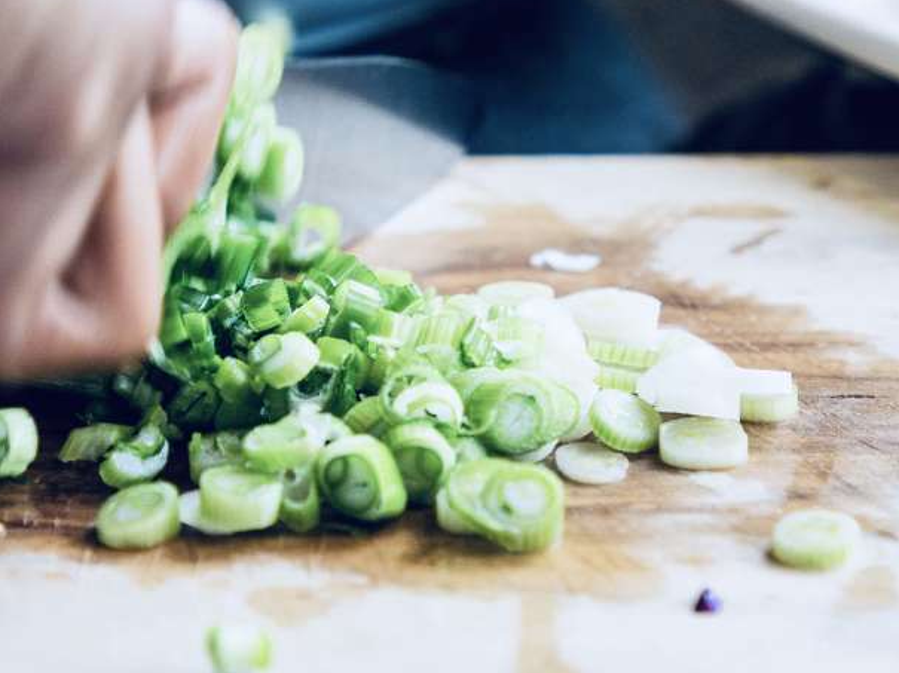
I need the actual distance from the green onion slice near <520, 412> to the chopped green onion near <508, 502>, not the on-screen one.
0.023 metres

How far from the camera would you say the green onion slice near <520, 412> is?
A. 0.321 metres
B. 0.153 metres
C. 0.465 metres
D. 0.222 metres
A

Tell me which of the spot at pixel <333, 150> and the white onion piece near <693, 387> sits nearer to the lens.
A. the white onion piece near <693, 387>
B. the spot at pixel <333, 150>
A

